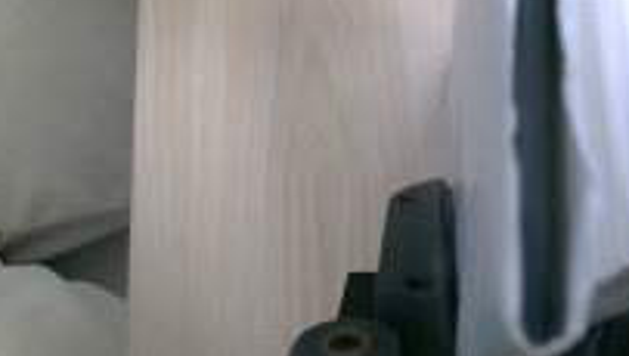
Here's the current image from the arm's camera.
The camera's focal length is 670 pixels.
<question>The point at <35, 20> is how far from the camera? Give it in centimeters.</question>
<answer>38.9</answer>
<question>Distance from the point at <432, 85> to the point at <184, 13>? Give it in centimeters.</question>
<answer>10.7</answer>
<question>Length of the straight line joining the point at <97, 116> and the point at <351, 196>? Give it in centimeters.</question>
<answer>19.3</answer>
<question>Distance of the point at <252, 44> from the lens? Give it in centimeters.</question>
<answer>28.4</answer>
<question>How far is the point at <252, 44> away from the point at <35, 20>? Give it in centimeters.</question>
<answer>16.3</answer>
